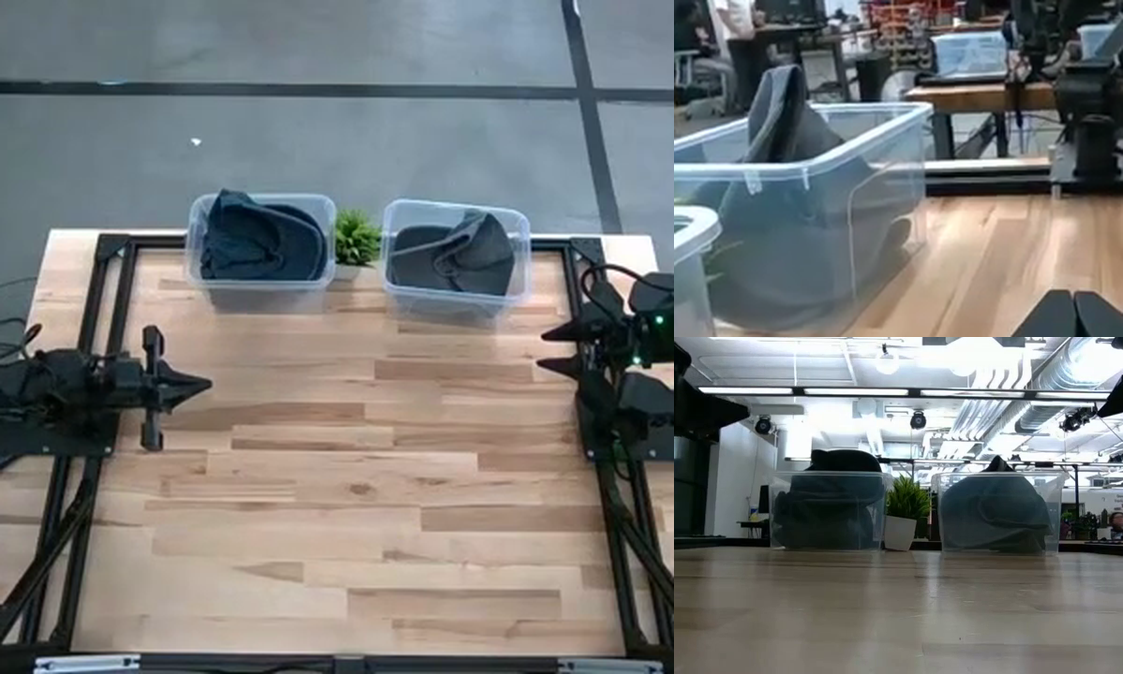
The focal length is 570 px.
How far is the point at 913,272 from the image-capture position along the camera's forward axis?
22.56 inches

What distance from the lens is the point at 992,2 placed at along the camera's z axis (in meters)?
0.634

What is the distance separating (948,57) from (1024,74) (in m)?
0.430

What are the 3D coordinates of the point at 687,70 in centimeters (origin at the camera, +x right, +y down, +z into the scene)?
(-170.7, -79.3, 533.6)

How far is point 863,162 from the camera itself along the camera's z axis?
48.2 centimetres

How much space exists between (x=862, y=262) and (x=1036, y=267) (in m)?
0.167

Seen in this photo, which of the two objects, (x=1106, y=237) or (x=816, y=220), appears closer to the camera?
(x=816, y=220)

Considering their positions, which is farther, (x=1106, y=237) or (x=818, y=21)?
(x=818, y=21)

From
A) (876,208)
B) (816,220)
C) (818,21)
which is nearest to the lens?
(816,220)

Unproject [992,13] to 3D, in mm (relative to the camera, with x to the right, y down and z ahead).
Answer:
(105, -172, 642)

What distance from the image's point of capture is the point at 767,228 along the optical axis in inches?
17.57

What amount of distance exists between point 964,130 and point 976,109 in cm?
28.6

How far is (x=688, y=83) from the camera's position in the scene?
5342 millimetres

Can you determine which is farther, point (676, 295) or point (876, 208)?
point (876, 208)

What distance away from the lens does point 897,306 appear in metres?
0.511

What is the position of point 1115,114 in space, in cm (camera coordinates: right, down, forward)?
(27.4, -7.1, 69.6)

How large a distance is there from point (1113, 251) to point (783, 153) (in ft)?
1.070

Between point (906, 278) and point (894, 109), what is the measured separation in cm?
18.3

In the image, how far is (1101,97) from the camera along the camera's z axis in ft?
2.218

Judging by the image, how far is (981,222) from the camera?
0.682 m

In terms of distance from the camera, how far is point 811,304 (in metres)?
0.477

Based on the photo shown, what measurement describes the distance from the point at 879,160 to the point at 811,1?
4.835 m

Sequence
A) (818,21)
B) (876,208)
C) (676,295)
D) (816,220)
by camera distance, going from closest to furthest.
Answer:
1. (676,295)
2. (816,220)
3. (876,208)
4. (818,21)
